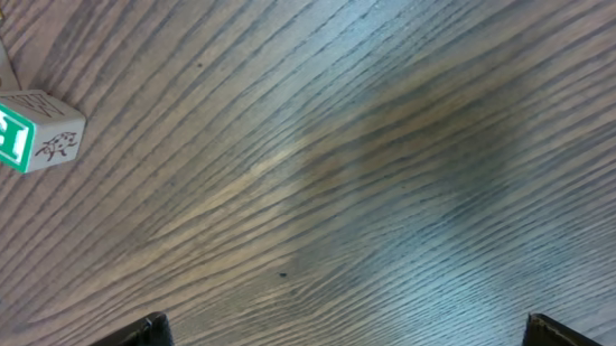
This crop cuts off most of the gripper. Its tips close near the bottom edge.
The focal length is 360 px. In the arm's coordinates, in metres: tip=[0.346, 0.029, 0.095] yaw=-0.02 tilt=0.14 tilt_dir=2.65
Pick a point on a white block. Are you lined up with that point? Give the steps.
White block: pixel (36, 124)
Where the gripper would land: (371, 196)
Offset right in the image ≈ -0.160 m
Offset up in the image ≈ 0.038 m
Image right, in the arm's axes = (cos(yaw), sin(yaw)) = (cos(-0.02), sin(-0.02)) = (1.000, -0.020)
Image up, in the arm's axes = (-sin(yaw), cos(yaw)) = (0.020, 1.000)
Move = offset right × image right + offset up × image up = -0.160 × (1.000, -0.020) + 0.038 × (0.020, 1.000) = (-0.159, 0.041) m
Target = tip + move = (0.346, 0.029) + (-0.159, 0.041) = (0.187, 0.070) m
Distance to move = √((-0.159)² + 0.041²) = 0.164 m
Lined up (within 0.02 m)? 0.164 ≥ 0.02, so no
